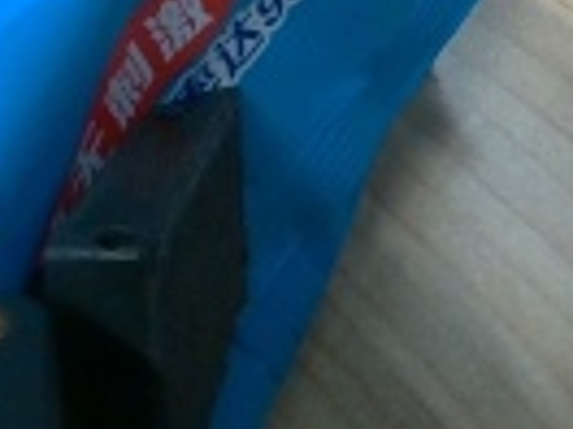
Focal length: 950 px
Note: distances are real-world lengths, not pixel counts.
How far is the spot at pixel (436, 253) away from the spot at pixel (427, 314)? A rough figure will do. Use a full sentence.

Measured in 3D, the distance from the spot at pixel (436, 253) to the spot at pixel (427, 314) is 1 cm.

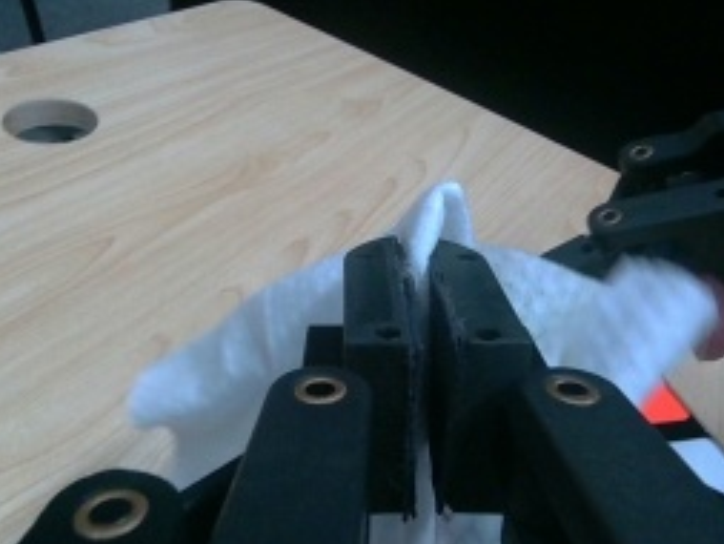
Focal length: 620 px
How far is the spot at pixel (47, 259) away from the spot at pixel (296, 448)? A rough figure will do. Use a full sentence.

Measured in 3D, the distance from the spot at pixel (47, 259) to the spot at pixel (296, 448) is 25 cm.

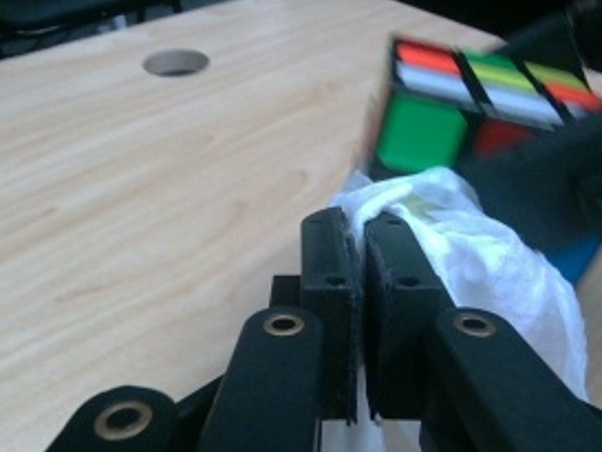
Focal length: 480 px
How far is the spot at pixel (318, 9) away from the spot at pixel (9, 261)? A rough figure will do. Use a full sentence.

Measured in 3D, the distance from the spot at pixel (318, 9) to the spot at pixel (9, 261) is 37 cm.

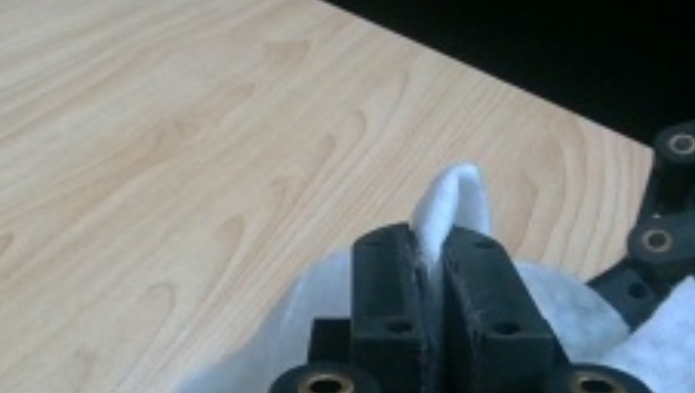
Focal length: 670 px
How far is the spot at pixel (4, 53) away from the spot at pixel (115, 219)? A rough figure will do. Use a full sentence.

Measured in 3D, the distance from the spot at pixel (4, 53) to the spot at pixel (115, 219) is 14 cm.

